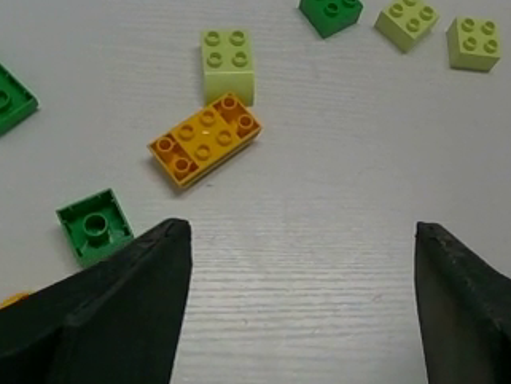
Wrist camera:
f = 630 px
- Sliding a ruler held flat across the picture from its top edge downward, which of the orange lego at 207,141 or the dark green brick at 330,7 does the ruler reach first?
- The dark green brick.
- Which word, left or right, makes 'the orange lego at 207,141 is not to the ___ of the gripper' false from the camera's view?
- Left.
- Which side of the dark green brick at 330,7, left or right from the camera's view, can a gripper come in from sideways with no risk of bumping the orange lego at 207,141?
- Right.
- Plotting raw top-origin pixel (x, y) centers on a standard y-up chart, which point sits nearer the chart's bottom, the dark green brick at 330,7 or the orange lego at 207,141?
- The dark green brick.
